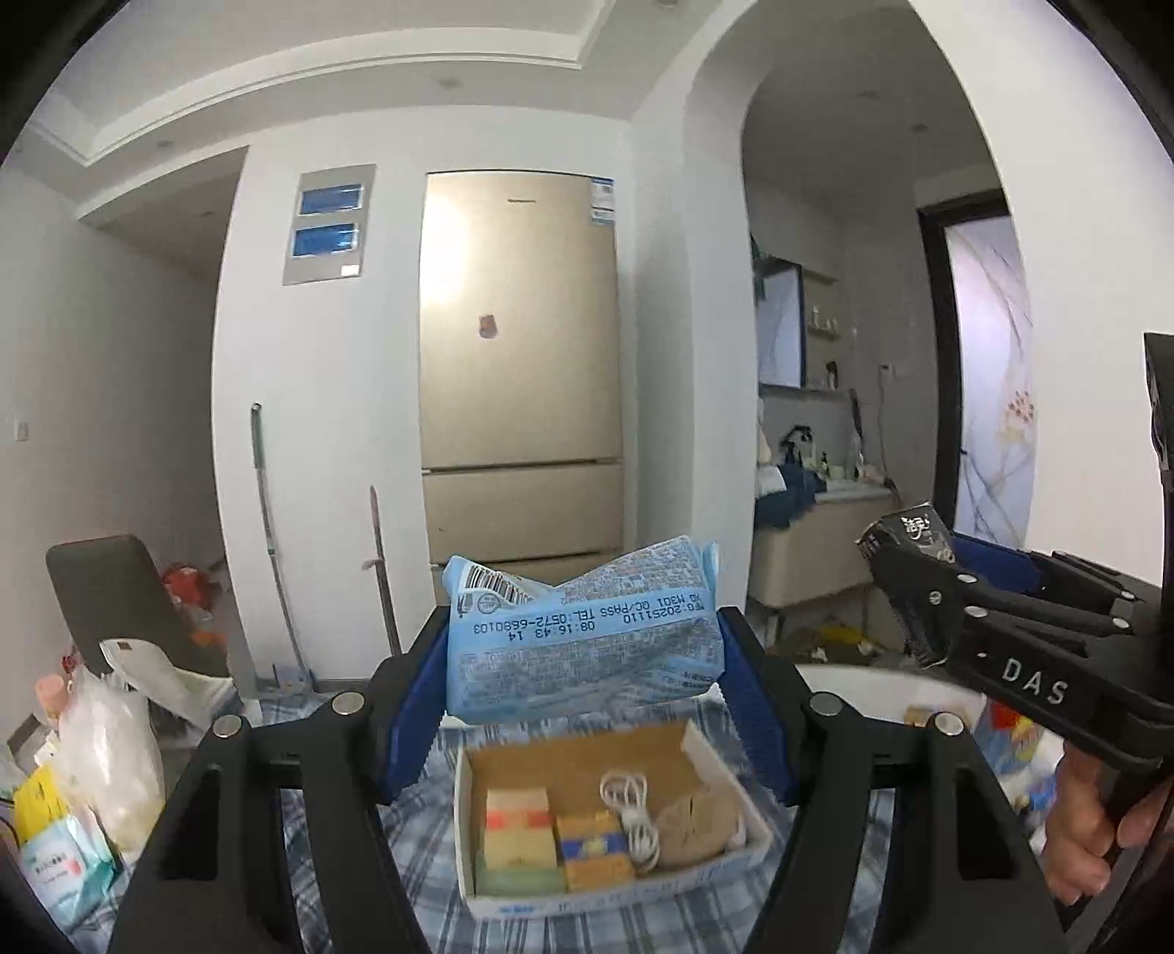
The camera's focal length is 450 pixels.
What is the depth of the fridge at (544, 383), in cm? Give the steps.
Physical span ≈ 51.0 cm
Edges: (420, 387), (619, 382)
Span in pixels = sqrt((619 - 420)^2 + (387 - 382)^2) = 199 px
Depth = focal length * physical span / span in pixels = 450 * 51.0 / 199 = 115.3 cm
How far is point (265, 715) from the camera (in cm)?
37.6
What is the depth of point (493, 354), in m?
1.07
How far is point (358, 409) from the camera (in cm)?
144.6
